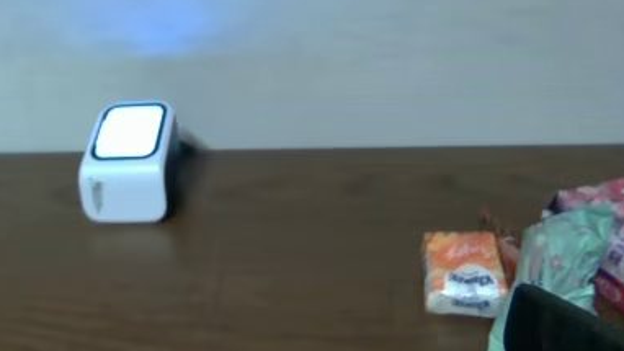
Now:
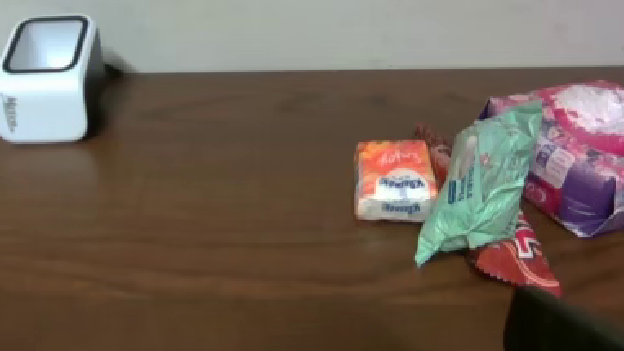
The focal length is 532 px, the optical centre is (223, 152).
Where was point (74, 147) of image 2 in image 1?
[153, 228]
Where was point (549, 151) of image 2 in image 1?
[622, 251]
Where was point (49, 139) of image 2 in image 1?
[131, 220]
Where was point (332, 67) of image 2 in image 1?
[396, 146]
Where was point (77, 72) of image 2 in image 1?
[158, 159]
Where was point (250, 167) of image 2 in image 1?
[320, 252]
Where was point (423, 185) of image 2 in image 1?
[493, 282]
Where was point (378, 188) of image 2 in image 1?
[447, 284]
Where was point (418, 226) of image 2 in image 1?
[489, 322]
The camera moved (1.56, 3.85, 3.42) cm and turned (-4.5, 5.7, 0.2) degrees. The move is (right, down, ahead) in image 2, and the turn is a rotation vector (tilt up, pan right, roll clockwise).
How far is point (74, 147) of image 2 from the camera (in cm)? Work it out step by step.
Same point in image 1: (153, 228)
Lens distortion: small
With the camera's turn undone = (153, 228) rotated by (4.5, -5.7, -0.2) degrees = (99, 187)
Disparity in y = 187 - 147 = 40 px
Pixels from centre = 187 - 152 = 35 px
Depth = (focal length * move down - pixels from centre * move ahead) / disparity = (532 * 3.85 - 35 * 3.42) / 40 = (2048.2 - 119.7) / 40 = 1928.5 / 40 = 48.2 cm
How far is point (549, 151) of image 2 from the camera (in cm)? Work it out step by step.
Same point in image 1: (622, 251)
Lens distortion: small
With the camera's turn undone = (622, 251) rotated by (4.5, -5.7, -0.2) degrees = (541, 202)
Disparity in y = 202 - 151 = 51 px
Pixels from centre = 202 - 152 = 50 px
Depth = (focal length * move down - pixels from centre * move ahead) / disparity = (532 * 3.85 - 50 * 3.42) / 51 = (2048.2 - 171) / 51 = 1877.2 / 51 = 36.8 cm
